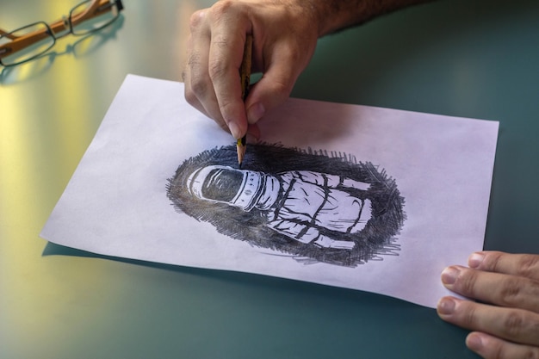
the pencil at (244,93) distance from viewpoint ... 0.63 m
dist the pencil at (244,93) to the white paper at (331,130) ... 0.07 m
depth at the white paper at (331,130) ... 0.65 m
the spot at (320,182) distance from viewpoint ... 0.61 m
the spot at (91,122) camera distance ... 0.67 m
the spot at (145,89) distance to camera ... 0.69 m
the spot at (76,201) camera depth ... 0.60 m
